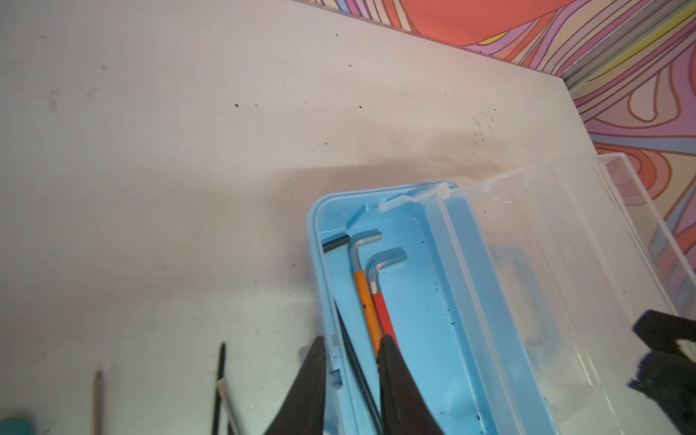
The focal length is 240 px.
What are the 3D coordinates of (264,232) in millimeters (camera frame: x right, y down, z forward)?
(-82, 17, 231)

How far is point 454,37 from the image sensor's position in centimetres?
46.5

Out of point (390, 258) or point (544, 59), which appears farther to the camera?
point (544, 59)

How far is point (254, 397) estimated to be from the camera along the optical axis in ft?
0.622

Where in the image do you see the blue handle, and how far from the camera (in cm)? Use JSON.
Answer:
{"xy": [523, 294], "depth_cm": 30.5}

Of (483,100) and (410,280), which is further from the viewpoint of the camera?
(483,100)

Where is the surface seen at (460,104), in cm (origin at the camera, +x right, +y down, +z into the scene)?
(17.8, -16.5, 39.3)

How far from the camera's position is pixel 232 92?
270 mm

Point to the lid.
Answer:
(564,245)

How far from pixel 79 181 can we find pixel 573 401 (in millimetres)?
534

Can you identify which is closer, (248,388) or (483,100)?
(248,388)

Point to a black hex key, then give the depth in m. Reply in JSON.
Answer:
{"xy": [336, 243], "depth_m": 0.242}

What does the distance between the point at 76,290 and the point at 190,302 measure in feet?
0.246

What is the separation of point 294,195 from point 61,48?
9.86 inches

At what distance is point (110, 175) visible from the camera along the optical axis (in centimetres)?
20.7

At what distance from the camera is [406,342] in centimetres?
23.9

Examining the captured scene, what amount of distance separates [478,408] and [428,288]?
11.5 centimetres

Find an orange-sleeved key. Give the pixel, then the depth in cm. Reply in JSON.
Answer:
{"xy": [363, 297], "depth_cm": 23.2}

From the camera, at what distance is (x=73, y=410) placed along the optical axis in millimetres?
158

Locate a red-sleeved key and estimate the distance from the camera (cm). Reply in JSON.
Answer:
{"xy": [384, 316], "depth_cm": 23.4}

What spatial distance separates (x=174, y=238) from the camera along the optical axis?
0.207m

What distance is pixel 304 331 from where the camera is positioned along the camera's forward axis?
21.5cm
